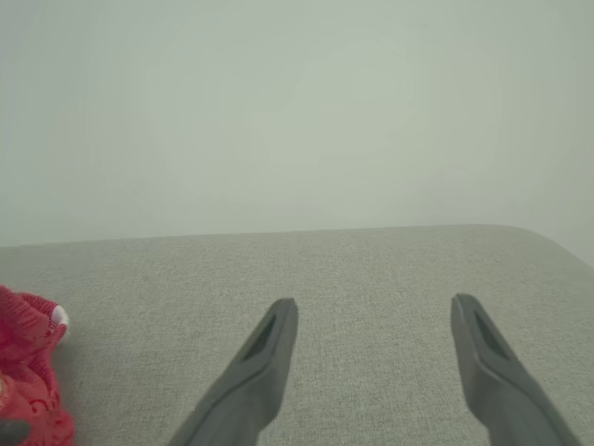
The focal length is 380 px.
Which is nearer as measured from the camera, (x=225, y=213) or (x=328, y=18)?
(x=328, y=18)

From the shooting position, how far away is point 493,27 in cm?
57.7

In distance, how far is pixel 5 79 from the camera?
0.626 meters

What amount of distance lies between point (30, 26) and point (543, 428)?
0.735 metres

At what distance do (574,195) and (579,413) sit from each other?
0.611m

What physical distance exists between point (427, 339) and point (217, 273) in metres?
0.209

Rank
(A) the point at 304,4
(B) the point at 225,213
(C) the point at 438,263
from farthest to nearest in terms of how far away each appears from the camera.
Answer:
(B) the point at 225,213, (A) the point at 304,4, (C) the point at 438,263

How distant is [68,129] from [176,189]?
0.544 ft

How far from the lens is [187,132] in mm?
646

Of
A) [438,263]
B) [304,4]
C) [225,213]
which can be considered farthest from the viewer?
[225,213]

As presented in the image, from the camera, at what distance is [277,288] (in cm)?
35.1

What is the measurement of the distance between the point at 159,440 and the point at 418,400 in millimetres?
153

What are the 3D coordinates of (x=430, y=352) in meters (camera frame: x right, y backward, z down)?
(0.097, -0.262, 0.094)

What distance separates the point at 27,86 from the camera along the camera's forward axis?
2.062 ft

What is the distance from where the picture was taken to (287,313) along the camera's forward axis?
97 millimetres

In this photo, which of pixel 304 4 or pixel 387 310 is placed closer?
pixel 387 310

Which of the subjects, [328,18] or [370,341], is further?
[328,18]

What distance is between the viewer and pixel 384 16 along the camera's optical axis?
58.2cm

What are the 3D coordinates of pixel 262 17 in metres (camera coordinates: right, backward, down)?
(-0.044, -0.589, -0.285)

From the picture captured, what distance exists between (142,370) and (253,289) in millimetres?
113

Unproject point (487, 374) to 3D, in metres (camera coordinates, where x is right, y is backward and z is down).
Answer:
(0.038, -0.069, 0.030)

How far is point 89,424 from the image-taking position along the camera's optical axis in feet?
0.758

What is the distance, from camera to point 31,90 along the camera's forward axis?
2.065 feet
